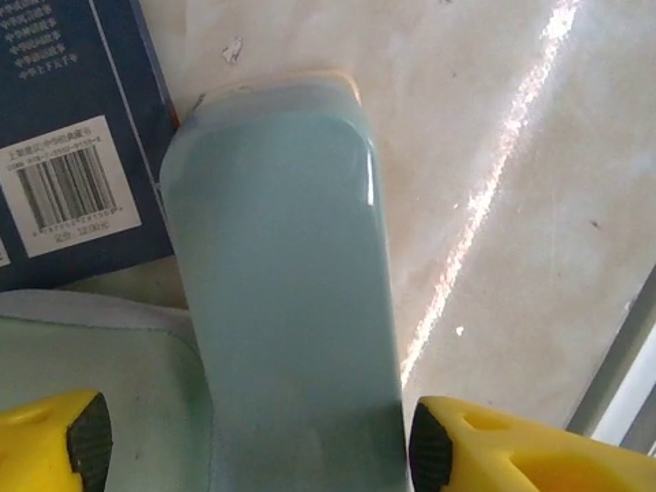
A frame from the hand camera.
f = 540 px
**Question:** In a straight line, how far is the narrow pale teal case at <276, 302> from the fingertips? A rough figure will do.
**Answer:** My estimate: 2cm.

